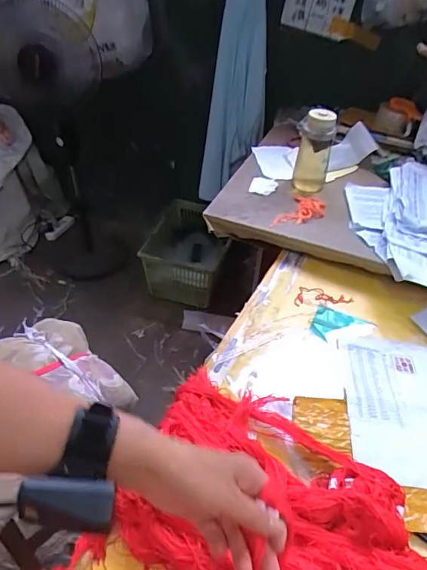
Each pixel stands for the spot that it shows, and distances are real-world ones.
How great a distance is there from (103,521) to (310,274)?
0.722m

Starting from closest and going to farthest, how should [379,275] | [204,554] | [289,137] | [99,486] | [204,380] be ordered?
1. [99,486]
2. [204,554]
3. [204,380]
4. [379,275]
5. [289,137]

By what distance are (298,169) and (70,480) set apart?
0.974 m

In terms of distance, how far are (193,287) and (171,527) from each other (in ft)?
3.594

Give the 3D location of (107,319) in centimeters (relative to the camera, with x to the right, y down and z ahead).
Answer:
(-39.4, 12.8, 160.9)

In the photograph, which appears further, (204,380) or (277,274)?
(277,274)

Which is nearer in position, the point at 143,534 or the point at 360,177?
the point at 143,534

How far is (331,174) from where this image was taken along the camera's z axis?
3.910ft

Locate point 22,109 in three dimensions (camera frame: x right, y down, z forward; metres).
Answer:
(-0.715, -0.658, 1.672)

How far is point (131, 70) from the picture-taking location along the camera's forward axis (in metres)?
1.453

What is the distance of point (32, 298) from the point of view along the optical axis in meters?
1.690

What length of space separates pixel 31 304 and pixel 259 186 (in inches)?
41.87

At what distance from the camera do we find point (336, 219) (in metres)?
1.006

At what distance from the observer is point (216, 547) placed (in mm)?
377

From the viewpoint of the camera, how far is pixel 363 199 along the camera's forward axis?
107.7cm

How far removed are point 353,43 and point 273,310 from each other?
103.8cm

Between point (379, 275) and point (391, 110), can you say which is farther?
point (391, 110)

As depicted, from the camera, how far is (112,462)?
0.338 metres

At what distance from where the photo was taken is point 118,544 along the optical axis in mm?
523

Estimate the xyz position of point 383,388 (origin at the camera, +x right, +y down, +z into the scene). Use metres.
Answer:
(0.291, 0.177, 0.726)

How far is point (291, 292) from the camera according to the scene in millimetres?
894

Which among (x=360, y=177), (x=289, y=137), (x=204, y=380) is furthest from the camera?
(x=289, y=137)

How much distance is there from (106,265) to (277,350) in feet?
3.800
